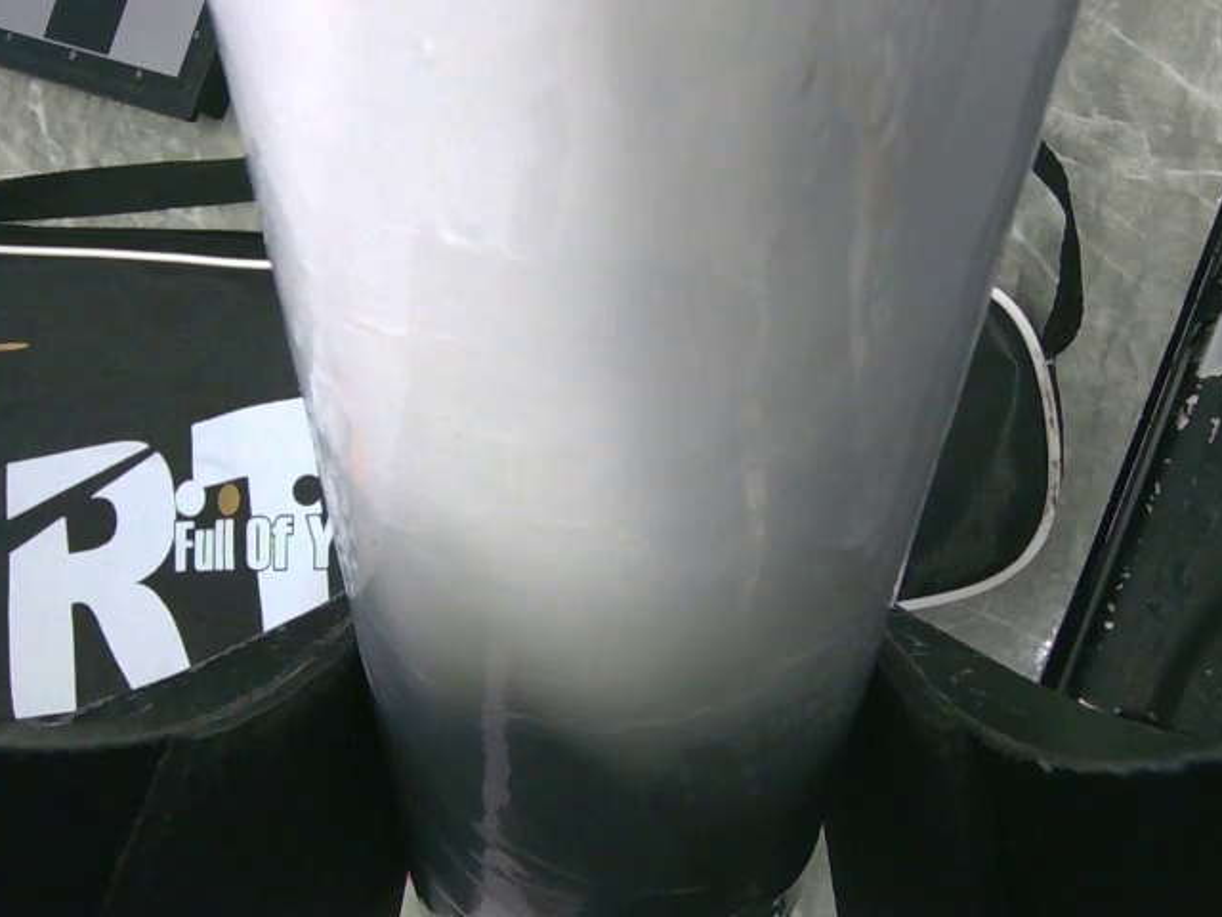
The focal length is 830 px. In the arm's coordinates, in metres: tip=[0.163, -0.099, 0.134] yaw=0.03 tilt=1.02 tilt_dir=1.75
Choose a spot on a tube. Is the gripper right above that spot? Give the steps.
Tube: pixel (619, 342)
Spot straight below the gripper: (628, 560)
Offset right in the picture: about 0.025 m
Offset up in the picture: about 0.015 m
Picture right, in the arm's axes = (cos(yaw), sin(yaw)) = (cos(0.03), sin(0.03)) = (1.000, 0.030)
Picture up, in the arm's axes = (-sin(yaw), cos(yaw)) = (-0.030, 1.000)
Move = offset right * picture right + offset up * picture up = 0.025 * (1.000, 0.030) + 0.015 * (-0.030, 1.000) = (0.025, 0.016) m
Target = tip + move = (0.163, -0.099) + (0.025, 0.016) = (0.188, -0.083) m
Distance to move = sqrt(0.025^2 + 0.016^2) = 0.030 m
Lined up (within 0.02 m)? 0.030 >= 0.02, so no
